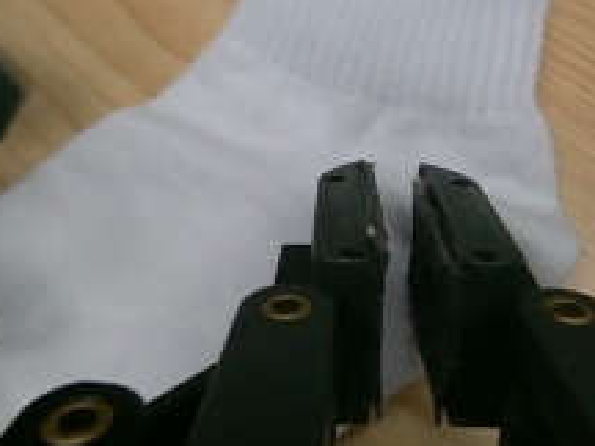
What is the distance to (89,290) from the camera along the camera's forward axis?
120 mm

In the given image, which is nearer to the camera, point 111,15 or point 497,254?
point 497,254

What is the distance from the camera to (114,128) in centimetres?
13.5

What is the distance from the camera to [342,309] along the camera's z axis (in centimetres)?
7.6

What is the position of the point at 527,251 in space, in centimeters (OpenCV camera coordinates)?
(4.4, 0.6, 11.2)

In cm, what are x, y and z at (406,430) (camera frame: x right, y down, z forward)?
(1.9, 3.6, 10.5)

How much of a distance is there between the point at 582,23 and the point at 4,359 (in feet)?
0.47

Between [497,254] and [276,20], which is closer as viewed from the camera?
[497,254]

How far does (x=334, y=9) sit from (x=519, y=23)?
42 millimetres

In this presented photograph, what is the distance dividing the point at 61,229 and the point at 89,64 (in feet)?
0.14

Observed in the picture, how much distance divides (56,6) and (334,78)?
76mm

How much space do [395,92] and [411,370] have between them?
2.40 inches

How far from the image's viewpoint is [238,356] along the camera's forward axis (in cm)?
6.3

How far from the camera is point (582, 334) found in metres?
0.07

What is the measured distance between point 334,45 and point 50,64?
68 mm

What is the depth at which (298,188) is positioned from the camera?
0.398 ft

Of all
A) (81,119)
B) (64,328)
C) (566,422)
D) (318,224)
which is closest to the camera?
(566,422)

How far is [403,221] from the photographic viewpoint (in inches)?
3.94

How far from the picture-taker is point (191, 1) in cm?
14.9

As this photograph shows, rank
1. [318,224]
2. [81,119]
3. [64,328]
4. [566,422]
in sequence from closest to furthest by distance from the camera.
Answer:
[566,422] → [318,224] → [64,328] → [81,119]

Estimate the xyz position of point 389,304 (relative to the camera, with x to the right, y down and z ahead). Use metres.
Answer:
(0.015, 0.013, 0.096)

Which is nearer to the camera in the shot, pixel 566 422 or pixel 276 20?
pixel 566 422

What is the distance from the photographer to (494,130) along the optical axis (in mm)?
120
